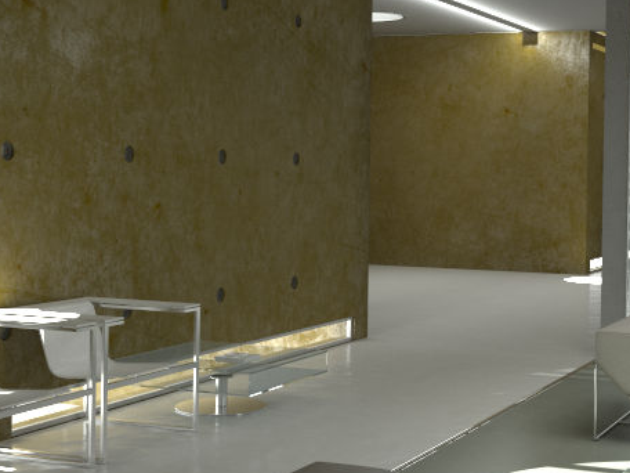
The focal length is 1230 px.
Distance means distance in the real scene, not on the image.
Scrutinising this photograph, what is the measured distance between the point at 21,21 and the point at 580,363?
4658 mm

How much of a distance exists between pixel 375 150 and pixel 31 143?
450 inches

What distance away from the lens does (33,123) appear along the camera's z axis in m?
6.46

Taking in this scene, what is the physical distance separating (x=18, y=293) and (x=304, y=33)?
343cm

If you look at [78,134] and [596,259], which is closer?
[78,134]

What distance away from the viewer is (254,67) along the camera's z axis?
8.39m

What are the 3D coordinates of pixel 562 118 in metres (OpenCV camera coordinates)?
(3.35, -1.60, 16.32)

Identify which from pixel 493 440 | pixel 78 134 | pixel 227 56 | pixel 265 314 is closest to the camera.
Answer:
pixel 493 440

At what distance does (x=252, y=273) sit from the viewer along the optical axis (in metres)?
8.46

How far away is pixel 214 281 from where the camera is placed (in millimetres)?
8056

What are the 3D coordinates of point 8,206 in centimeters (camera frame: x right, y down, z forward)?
(-152, -15, 633)

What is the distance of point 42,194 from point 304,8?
10.3ft

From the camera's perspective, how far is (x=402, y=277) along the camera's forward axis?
15740 mm

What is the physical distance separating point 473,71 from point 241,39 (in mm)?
9126

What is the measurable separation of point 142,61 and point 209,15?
0.78m

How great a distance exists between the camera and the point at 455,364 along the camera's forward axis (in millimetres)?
8747

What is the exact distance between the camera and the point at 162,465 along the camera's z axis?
584 centimetres

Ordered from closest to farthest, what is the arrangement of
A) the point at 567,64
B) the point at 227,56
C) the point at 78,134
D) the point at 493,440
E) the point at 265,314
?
1. the point at 493,440
2. the point at 78,134
3. the point at 227,56
4. the point at 265,314
5. the point at 567,64

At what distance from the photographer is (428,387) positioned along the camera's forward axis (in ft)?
25.6

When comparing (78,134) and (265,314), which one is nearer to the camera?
(78,134)

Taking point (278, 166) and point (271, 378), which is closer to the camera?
point (271, 378)

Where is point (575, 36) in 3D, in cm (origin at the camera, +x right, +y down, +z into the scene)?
(350, -269, 1617)

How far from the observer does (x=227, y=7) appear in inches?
317
